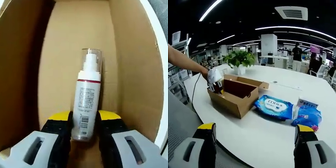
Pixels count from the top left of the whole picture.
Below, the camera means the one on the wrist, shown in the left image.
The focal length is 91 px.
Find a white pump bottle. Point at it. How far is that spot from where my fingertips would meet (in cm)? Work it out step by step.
Where the fingertips would meet: at (83, 106), depth ~ 12.4 cm
White pump bottle: at (86, 97), depth ~ 10.0 cm
Ahead = object depth - fingertip depth = 10.0 - 12.4 = -2.4 cm
Right of the fingertips ~ 0.4 cm
Down from the fingertips ~ -2.0 cm
Distance = sqrt(ahead**2 + right**2 + down**2) = sqrt((-2.4)**2 + 0.4**2 + (-2.0)**2) = 3.1 cm
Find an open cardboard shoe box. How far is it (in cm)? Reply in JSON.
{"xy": [13, 76], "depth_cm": 9.3}
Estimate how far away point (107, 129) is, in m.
0.066
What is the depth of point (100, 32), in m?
0.142
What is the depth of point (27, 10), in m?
0.101
